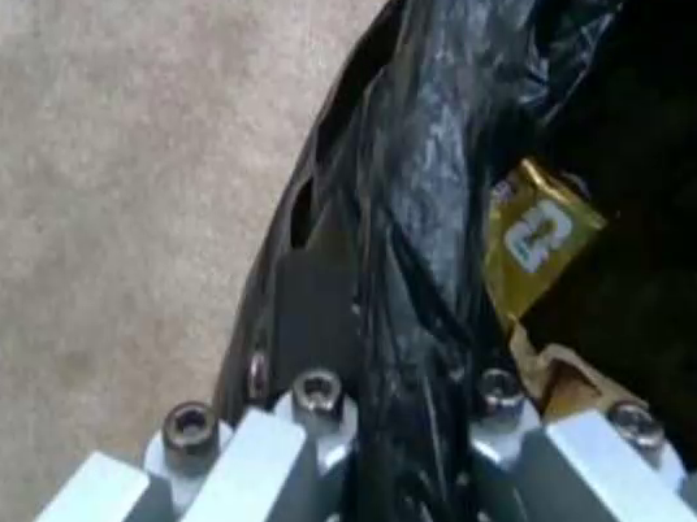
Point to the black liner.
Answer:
(518, 8)

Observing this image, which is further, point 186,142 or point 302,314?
point 186,142

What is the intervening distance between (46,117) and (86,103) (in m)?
0.03

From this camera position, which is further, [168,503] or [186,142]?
[186,142]

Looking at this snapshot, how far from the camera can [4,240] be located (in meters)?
0.43

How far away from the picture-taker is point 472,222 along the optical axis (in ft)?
0.34

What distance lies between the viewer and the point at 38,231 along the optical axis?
17.58 inches

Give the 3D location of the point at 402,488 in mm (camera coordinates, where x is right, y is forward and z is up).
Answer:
(8, 95, -25)

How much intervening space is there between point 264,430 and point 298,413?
0.01 metres

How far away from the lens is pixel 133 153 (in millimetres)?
505

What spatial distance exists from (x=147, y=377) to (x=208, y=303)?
0.213 feet

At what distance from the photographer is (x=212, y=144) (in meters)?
0.54

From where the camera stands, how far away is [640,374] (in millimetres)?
269

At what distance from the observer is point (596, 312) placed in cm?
27.5

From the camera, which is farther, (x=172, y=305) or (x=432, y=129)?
(x=172, y=305)

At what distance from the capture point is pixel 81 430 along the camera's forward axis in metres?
0.40

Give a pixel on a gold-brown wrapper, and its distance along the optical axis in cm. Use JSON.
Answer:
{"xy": [536, 234], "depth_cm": 26.1}

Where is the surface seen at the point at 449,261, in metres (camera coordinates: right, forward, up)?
(0.016, 0.102, 0.000)

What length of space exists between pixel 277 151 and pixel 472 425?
1.572ft
